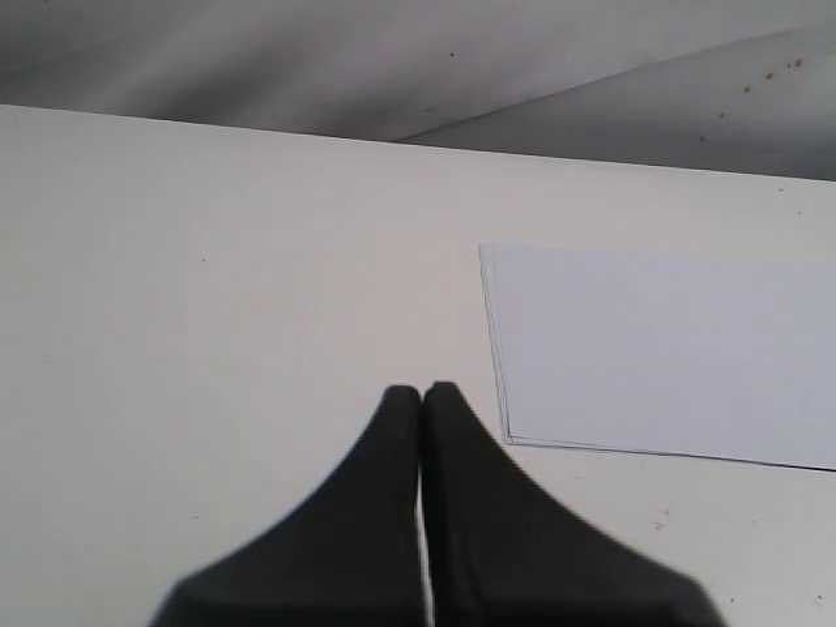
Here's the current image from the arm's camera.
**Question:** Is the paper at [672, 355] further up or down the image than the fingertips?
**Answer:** up

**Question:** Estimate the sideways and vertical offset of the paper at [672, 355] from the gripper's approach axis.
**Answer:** 16.5 cm to the right, 11.9 cm down

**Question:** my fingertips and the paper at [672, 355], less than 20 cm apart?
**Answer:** nope

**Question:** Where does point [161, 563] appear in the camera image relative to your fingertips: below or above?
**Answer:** below

